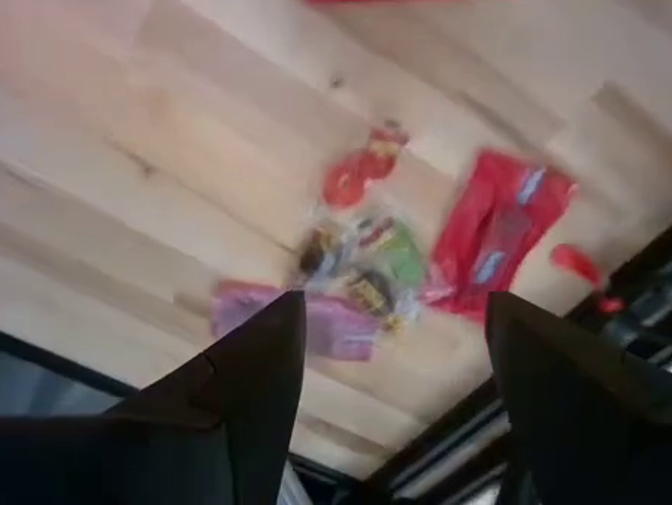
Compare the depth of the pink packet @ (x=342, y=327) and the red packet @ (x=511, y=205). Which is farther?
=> The pink packet
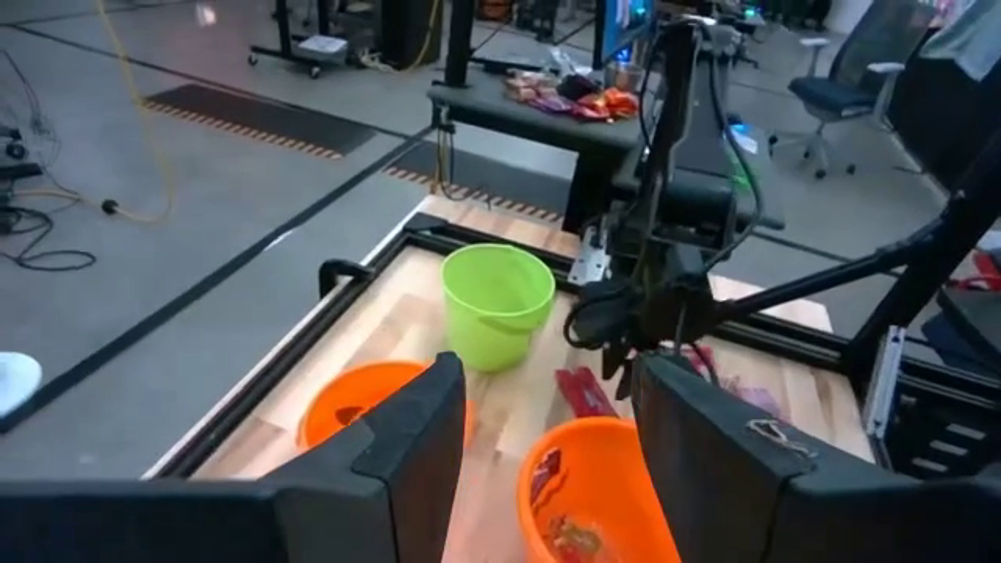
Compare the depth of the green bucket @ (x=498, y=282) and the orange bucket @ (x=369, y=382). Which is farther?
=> The green bucket
